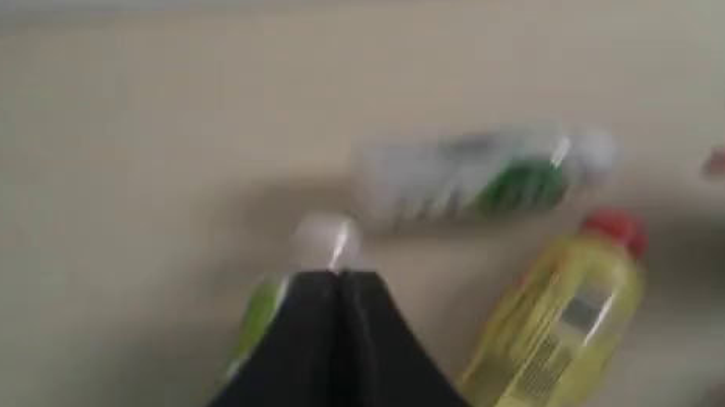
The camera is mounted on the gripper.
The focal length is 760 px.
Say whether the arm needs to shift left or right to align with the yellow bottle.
right

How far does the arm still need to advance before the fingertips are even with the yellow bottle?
about 26.6 cm

